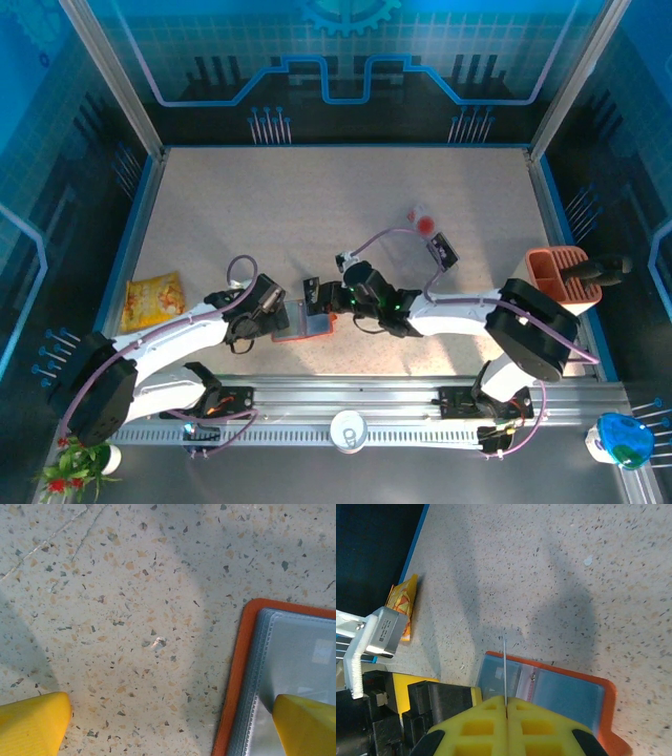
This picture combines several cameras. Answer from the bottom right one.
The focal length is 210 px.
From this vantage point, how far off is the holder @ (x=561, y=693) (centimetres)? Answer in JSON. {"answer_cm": 16}
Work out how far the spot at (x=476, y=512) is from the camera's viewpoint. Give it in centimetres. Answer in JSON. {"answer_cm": 33}
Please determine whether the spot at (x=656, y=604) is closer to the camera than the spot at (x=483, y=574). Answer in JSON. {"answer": true}
